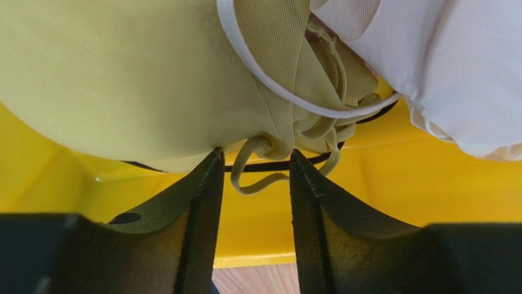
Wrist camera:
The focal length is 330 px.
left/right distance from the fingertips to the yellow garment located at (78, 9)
Left: 5.0 centimeters.
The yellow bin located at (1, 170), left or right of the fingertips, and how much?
Left: 12.6 centimeters.
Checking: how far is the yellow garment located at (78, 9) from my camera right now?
Around 9.3 centimeters.
